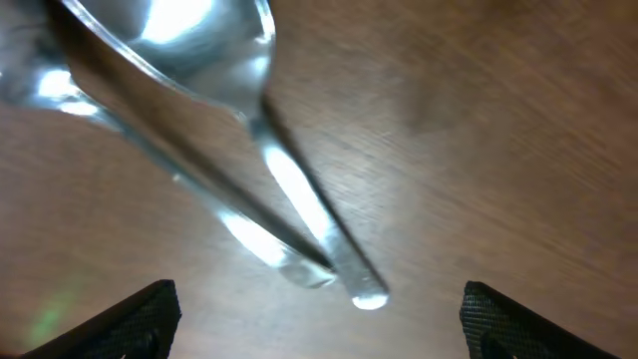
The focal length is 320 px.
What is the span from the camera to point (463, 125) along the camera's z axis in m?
0.113

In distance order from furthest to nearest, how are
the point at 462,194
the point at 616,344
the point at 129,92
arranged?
the point at 616,344, the point at 462,194, the point at 129,92

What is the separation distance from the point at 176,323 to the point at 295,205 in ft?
0.192

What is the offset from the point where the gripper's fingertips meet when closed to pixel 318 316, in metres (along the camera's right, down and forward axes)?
(0.002, 0.042, 0.085)

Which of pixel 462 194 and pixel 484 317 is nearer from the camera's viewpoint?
pixel 484 317

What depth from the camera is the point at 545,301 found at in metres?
0.178

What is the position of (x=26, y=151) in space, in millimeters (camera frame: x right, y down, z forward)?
(-105, -10, 116)

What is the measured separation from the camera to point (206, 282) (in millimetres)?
161

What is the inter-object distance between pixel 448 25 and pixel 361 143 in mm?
45

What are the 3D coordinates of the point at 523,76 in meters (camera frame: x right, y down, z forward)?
(0.067, -0.033, 0.104)

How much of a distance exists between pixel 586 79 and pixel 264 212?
0.404ft

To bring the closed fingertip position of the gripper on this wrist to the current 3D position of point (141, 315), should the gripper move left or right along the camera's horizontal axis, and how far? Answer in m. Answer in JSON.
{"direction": "left", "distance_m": 0.042}

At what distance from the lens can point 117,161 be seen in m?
0.119

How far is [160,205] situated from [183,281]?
49mm

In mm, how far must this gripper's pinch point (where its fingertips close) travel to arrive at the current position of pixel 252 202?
52

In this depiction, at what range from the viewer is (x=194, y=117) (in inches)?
4.32

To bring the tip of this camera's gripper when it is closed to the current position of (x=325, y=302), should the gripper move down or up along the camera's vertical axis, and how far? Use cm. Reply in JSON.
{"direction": "down", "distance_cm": 3.2}

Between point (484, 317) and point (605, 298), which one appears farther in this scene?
point (605, 298)

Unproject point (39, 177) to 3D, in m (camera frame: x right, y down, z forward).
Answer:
(-0.106, -0.001, 0.122)

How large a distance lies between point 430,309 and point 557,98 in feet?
0.408

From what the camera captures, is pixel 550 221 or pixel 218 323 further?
pixel 218 323

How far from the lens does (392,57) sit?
0.100m

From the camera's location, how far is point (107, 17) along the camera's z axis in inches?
3.45

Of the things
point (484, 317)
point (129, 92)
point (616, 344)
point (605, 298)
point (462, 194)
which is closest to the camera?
point (484, 317)

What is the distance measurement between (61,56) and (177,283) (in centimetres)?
11.1

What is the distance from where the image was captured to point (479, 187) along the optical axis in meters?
0.130

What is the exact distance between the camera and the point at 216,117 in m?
0.110
